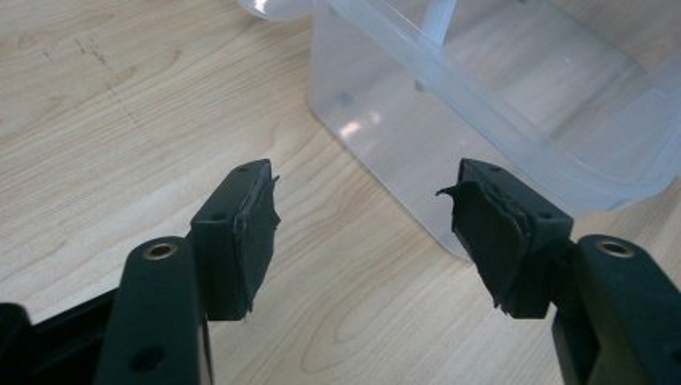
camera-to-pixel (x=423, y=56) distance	14.2 cm
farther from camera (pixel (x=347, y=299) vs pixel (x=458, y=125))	Pixel (x=347, y=299)
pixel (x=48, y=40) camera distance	24.1 cm
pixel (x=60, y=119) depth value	21.4 cm
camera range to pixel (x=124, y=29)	25.6 cm
